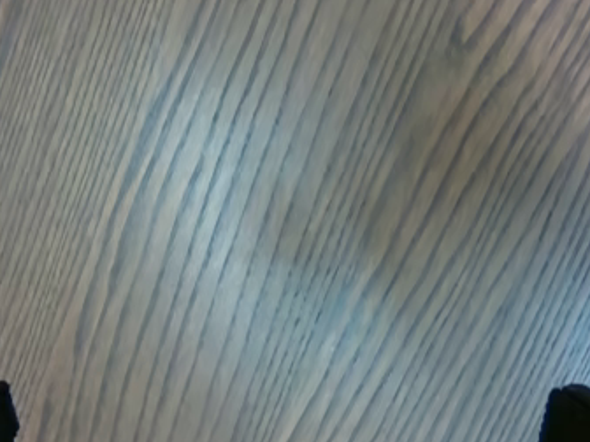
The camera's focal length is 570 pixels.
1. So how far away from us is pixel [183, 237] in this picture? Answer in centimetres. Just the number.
28.0
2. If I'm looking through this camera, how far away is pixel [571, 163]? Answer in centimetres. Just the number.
26.2
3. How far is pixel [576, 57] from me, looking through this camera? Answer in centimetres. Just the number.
25.7
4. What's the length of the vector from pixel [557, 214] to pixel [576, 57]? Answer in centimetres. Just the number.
7.2
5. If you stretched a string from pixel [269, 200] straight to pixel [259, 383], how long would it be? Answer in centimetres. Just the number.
9.1
